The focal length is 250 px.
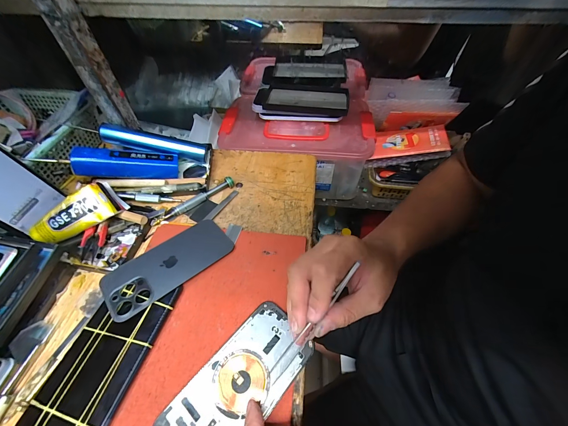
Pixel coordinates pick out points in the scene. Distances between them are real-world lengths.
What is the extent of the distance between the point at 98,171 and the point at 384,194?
540 millimetres

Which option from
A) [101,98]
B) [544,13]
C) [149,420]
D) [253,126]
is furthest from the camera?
[253,126]

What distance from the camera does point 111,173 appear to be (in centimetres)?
35.9

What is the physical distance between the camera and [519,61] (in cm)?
48.2

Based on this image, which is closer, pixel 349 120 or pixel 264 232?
pixel 264 232

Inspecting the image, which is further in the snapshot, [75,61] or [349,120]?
[349,120]

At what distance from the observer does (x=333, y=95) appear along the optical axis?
54.7 cm

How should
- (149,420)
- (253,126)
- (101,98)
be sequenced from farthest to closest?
(253,126) → (101,98) → (149,420)

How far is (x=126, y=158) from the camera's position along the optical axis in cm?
35.4

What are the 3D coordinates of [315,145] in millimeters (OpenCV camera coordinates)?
(62, -130, 491)

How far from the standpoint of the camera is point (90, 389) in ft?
0.751

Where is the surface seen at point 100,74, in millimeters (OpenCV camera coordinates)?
(-241, -182, 333)

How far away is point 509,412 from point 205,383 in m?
0.300

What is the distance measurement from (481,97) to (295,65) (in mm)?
401

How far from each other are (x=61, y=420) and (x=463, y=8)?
0.535 meters

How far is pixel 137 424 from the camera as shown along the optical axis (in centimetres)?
22.0

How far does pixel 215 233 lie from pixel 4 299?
209mm

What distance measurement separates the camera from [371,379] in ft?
1.296

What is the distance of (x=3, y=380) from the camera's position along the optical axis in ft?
0.779

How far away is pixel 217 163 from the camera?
1.391ft

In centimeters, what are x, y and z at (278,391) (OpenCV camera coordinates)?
(-0.5, 15.8, 22.6)

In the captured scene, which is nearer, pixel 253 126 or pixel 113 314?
pixel 113 314

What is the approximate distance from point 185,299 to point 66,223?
0.176 meters
